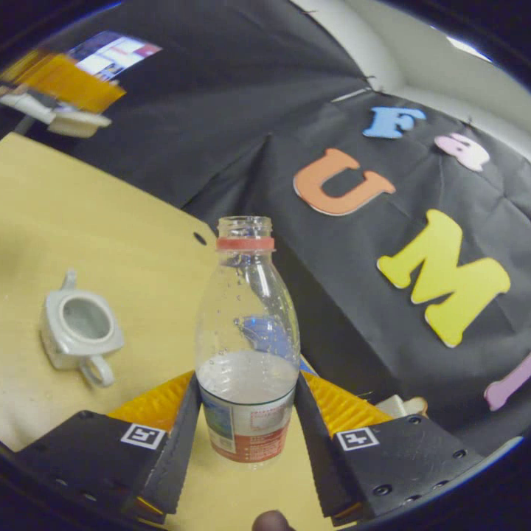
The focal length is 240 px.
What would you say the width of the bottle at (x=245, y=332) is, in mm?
51 millimetres.

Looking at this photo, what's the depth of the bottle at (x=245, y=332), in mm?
109 millimetres.

